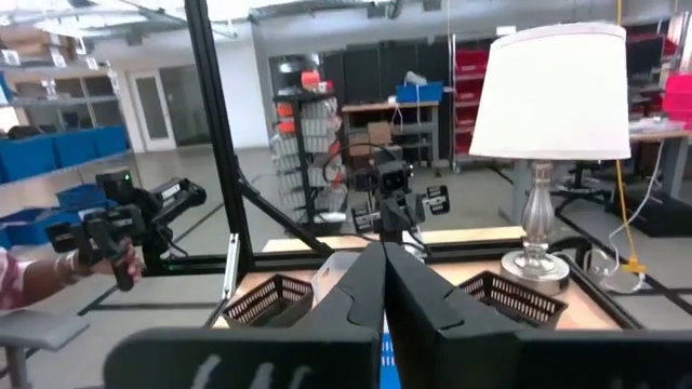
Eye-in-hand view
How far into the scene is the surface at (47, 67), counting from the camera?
Estimated at 11.5 ft.
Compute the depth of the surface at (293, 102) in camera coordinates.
It's about 8.9 ft away.
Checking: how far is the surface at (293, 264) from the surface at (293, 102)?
They're about 6.9 ft apart.
